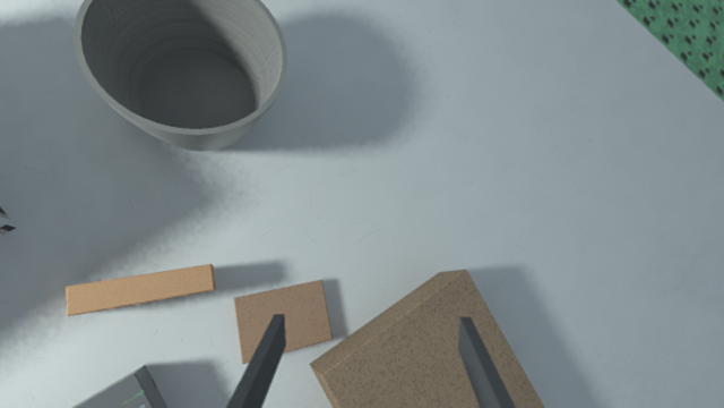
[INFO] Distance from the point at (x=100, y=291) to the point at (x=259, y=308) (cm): 11
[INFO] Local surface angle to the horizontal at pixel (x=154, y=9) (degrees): 77
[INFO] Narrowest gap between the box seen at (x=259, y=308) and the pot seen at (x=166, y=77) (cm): 12
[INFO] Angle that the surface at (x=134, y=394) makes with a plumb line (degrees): 90
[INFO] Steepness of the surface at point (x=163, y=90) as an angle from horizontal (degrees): 0
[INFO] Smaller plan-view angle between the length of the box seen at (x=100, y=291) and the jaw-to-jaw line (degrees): 12
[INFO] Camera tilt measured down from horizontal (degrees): 66
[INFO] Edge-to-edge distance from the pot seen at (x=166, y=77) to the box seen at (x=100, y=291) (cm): 9
